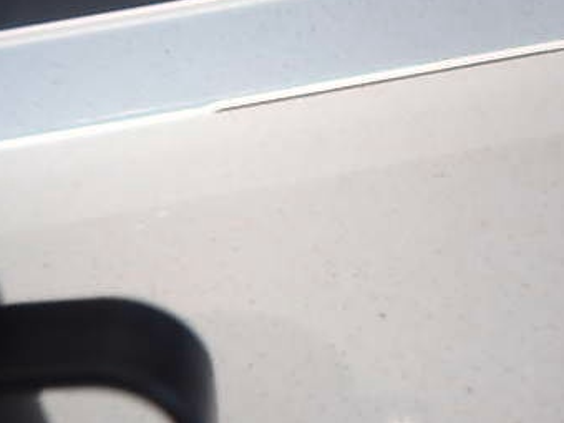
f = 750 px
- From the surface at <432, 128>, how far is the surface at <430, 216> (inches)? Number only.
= 3.2
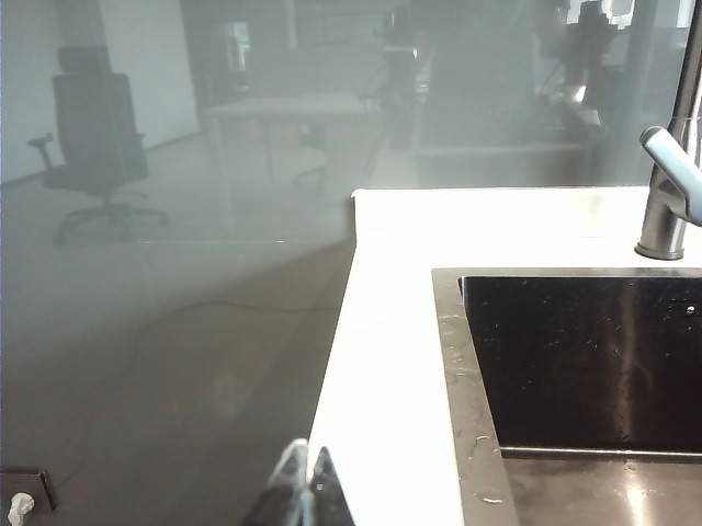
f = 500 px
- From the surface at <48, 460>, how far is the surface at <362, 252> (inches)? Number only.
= 25.8
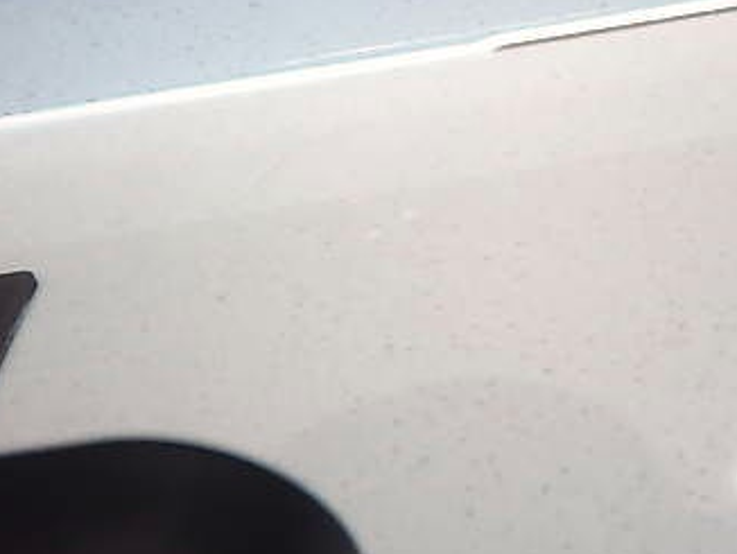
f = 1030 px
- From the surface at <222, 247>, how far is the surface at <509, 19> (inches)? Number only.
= 5.5
